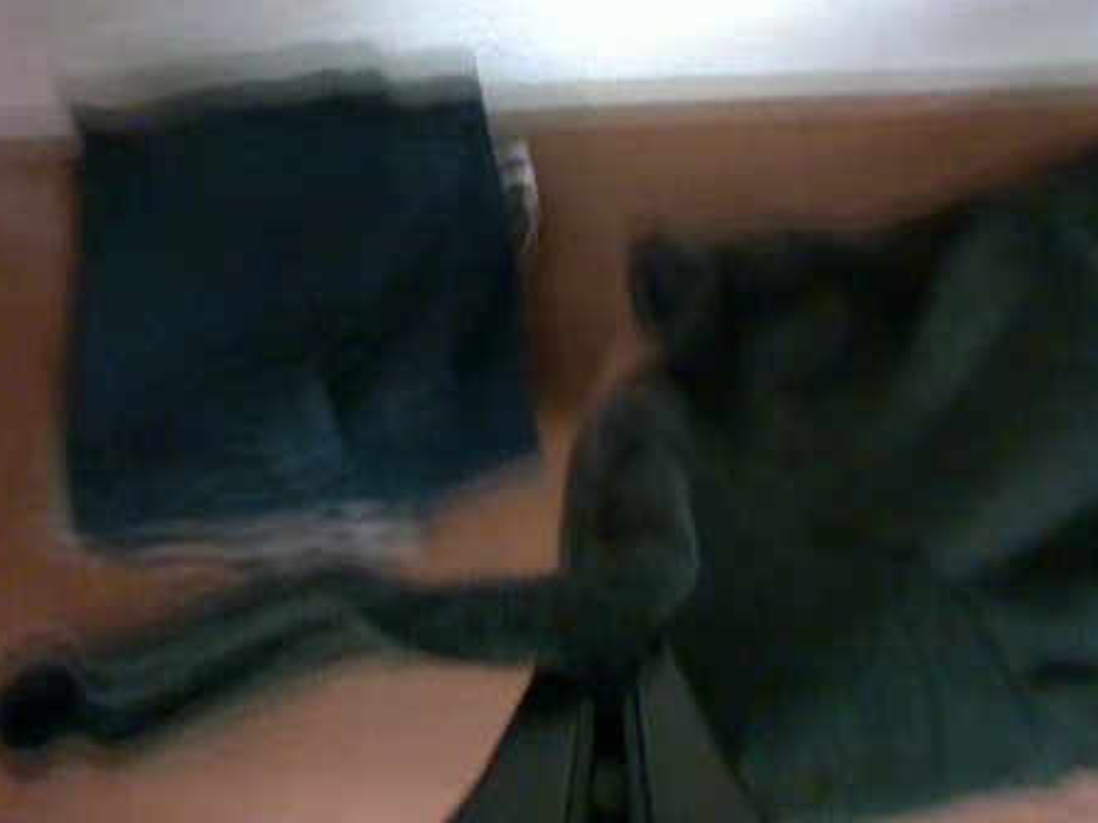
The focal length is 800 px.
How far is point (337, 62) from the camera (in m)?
0.503
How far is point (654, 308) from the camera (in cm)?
46.2
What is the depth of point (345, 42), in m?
0.484
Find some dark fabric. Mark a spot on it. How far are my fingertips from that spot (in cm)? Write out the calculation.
Where the fingertips would meet: at (611, 665), depth ≈ 9.5 cm
Dark fabric: at (298, 382), depth ≈ 40.5 cm
Forward = object depth − fingertip depth = 40.5 − 9.5 = 31.0 cm
Right of the fingertips ≈ -16.3 cm
Down from the fingertips ≈ -3.4 cm
Distance = √(forward² + right² + down²) = √(31.0² + (-16.3)² + (-3.4)²) = 35.2 cm
